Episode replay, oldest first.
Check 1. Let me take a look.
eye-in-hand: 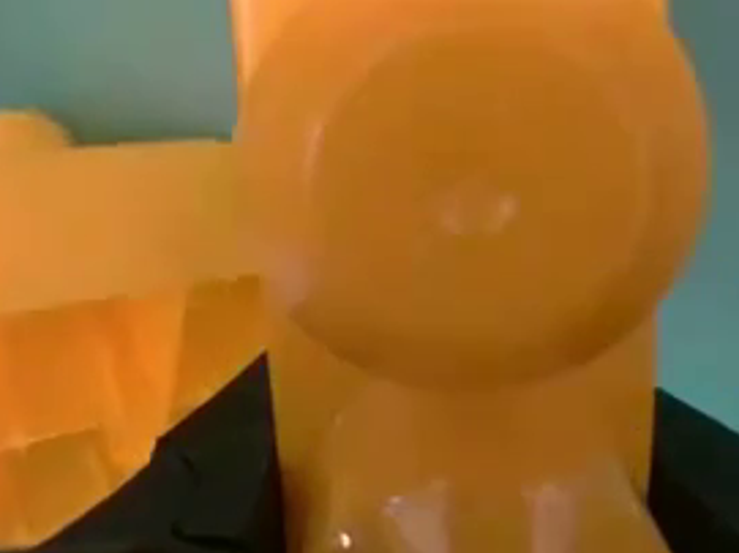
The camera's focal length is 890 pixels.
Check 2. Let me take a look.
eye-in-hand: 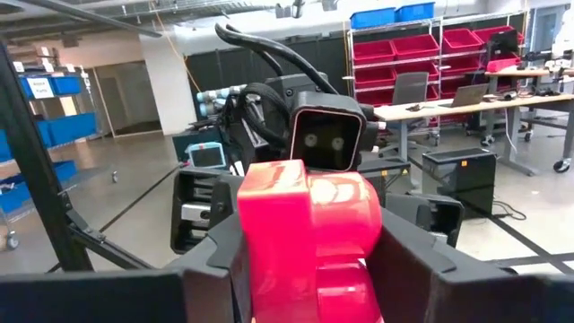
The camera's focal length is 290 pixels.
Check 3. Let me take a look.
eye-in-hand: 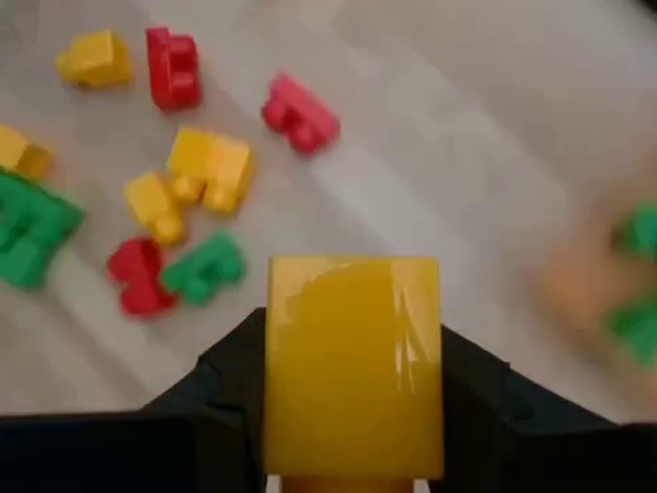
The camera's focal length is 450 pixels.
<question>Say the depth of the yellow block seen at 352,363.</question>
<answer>7.8 cm, roughly.</answer>
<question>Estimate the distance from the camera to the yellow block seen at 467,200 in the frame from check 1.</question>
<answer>5.7 cm from the camera.</answer>
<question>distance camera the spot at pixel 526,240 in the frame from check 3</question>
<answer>It's roughly 37.9 cm from the lens.</answer>
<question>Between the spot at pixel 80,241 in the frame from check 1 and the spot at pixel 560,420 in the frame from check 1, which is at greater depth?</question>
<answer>I'd go with the spot at pixel 80,241 in the frame from check 1.</answer>
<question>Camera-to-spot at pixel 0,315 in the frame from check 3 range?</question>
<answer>Somewhere near 38.4 cm.</answer>
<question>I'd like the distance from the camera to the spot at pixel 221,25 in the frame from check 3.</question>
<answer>Looks like 40.1 cm.</answer>
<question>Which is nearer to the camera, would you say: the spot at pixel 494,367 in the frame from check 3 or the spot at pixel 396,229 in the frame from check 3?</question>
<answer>The spot at pixel 494,367 in the frame from check 3, by the look of it.</answer>
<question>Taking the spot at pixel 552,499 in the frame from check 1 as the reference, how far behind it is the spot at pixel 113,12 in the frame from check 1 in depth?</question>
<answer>Just about 9.9 cm.</answer>
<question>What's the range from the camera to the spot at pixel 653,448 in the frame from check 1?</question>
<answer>Looks like 7.6 cm.</answer>
